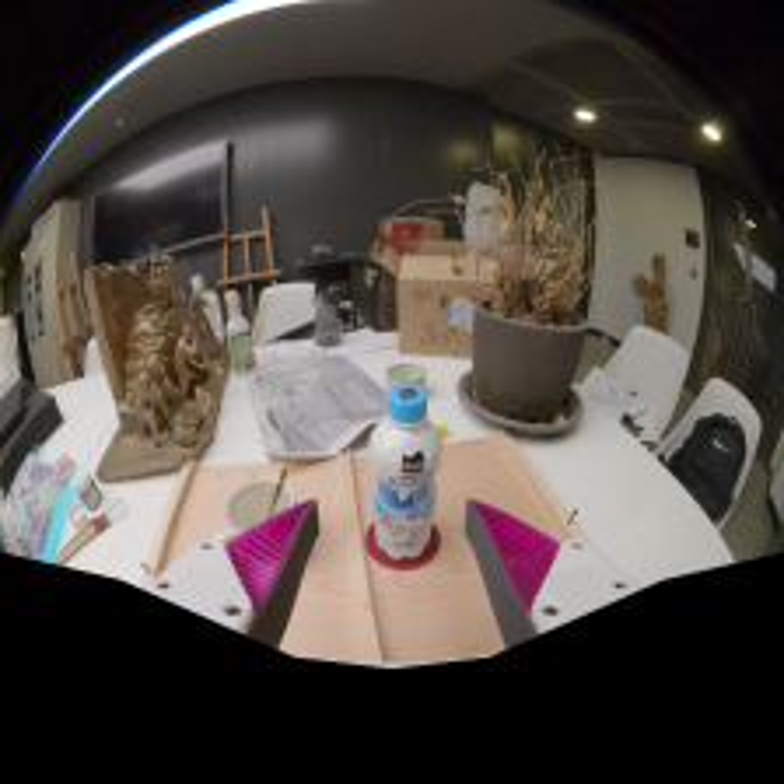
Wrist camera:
Width-wise, the bottle at (x=407, y=449) comes in at 5.0 cm.
The segment joining the potted dry plant at (x=530, y=337) and the dark red round coaster at (x=435, y=544) has a length of 34.2 cm.
Going straight from the dark round pot at (x=519, y=372) to the bottle at (x=407, y=449) covers 33.5 cm.
